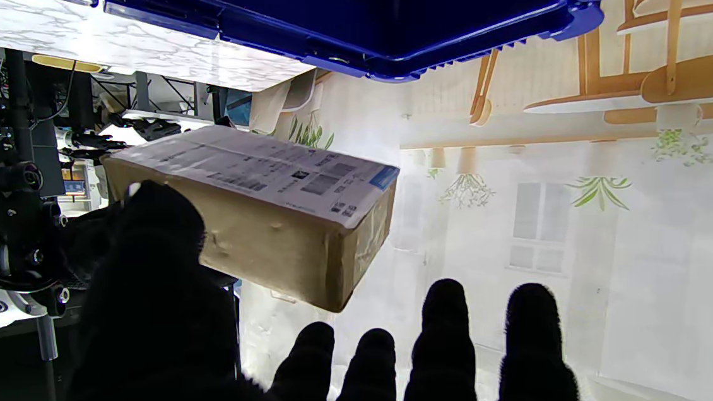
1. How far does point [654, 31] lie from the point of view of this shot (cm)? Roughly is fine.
~49 centimeters
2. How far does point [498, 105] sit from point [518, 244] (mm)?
~245 millimeters
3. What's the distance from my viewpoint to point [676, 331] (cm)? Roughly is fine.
~45 centimeters
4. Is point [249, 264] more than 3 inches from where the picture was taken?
yep
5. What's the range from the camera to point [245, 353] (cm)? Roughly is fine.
~105 centimeters
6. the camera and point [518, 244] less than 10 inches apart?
nope
